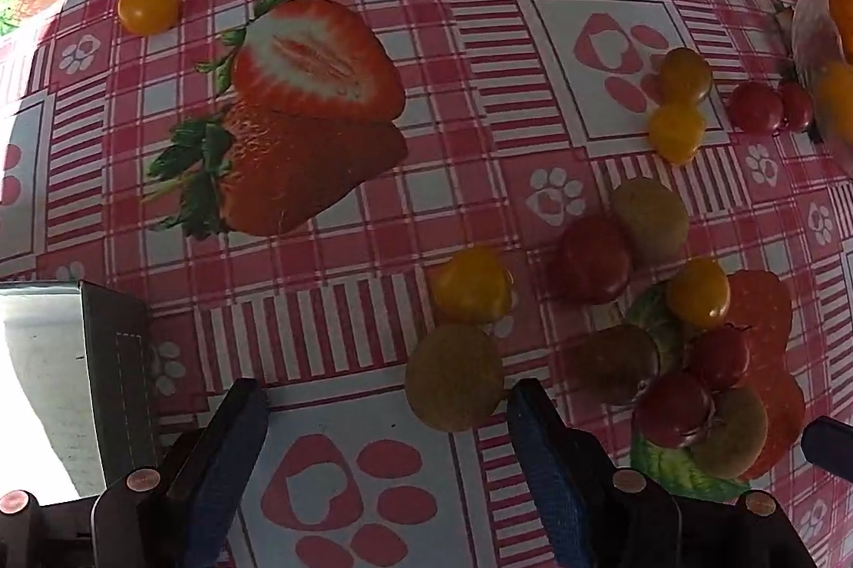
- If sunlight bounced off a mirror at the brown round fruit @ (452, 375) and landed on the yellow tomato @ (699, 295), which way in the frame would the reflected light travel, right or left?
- Right.
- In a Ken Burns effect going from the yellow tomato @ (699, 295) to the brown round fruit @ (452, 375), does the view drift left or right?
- Left.
